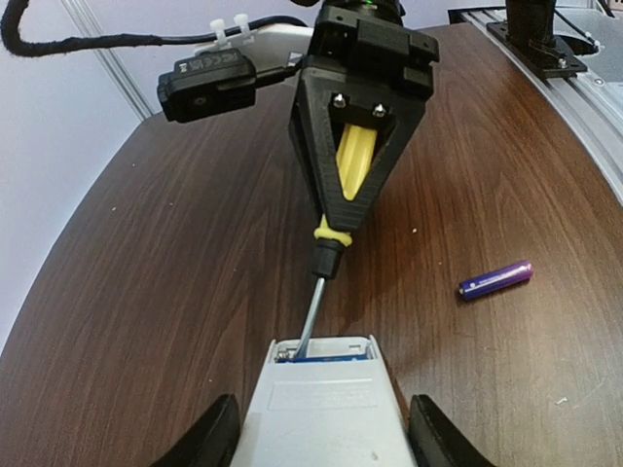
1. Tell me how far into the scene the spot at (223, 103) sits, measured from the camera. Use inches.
roughly 7 inches
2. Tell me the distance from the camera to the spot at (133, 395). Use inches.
roughly 8 inches
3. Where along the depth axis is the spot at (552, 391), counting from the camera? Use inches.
roughly 5 inches
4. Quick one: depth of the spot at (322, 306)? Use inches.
roughly 8 inches
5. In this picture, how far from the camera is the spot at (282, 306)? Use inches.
roughly 8 inches
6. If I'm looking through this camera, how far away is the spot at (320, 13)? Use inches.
roughly 5 inches
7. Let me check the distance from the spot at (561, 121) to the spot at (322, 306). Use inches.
roughly 10 inches
